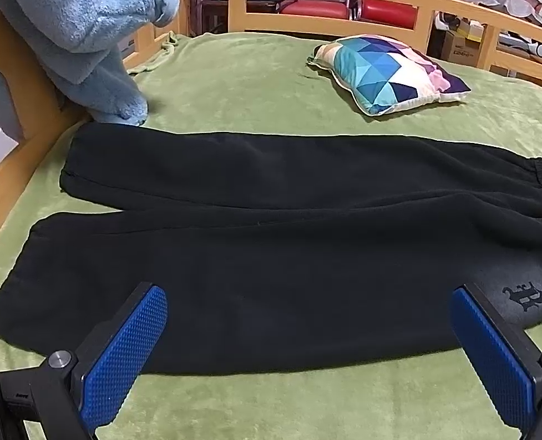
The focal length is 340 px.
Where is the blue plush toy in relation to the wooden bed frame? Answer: The blue plush toy is next to the wooden frame, in the top left corner of the bed.
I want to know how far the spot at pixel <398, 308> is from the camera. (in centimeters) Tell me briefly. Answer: 36.8 cm or so.
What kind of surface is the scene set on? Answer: A bed with a green cover
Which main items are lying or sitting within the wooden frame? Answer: Black pants, a multicoloured cushion, a blue plush toy
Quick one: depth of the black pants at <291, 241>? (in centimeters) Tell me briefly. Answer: Somewhere near 44.1 cm.
